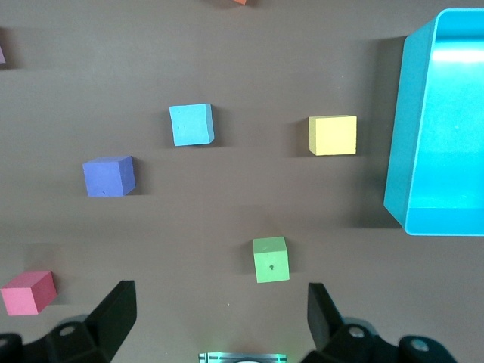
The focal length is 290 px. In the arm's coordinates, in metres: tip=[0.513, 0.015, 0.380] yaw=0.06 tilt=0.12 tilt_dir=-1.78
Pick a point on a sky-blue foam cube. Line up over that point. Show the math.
Sky-blue foam cube: pixel (192, 122)
Going straight down, the gripper lands at: (242, 166)
Error right in the picture ≈ -0.077 m
Error up in the picture ≈ 0.083 m
Picture right, in the arm's axes = (cos(yaw), sin(yaw)) = (cos(0.06), sin(0.06)) = (0.998, 0.060)
Picture up, in the arm's axes = (-sin(yaw), cos(yaw)) = (-0.060, 0.998)
Move = error right × picture right + error up × picture up = -0.077 × (0.998, 0.060) + 0.083 × (-0.060, 0.998) = (-0.082, 0.078) m
Goal = tip + move = (0.513, 0.015) + (-0.082, 0.078) = (0.431, 0.093) m
Distance to move = √((-0.082)² + 0.078²) = 0.113 m
Already lined up (within 0.02 m)? 0.113 ≥ 0.02, so no
